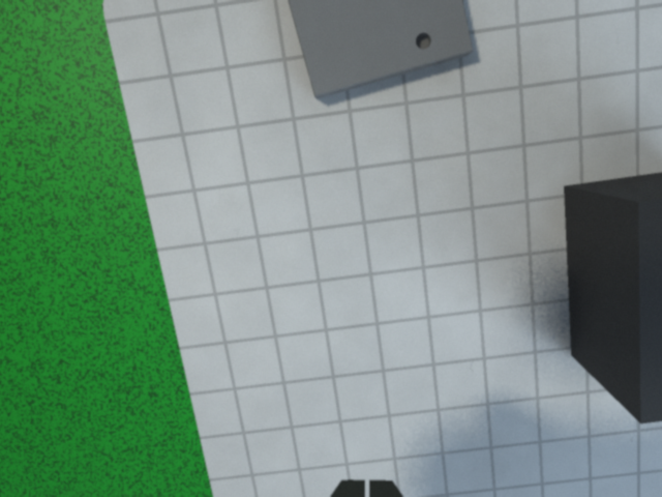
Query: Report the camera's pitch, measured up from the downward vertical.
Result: 13°
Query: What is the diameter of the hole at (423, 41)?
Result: 6 millimetres
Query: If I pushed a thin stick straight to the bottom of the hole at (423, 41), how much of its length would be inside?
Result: 5 millimetres
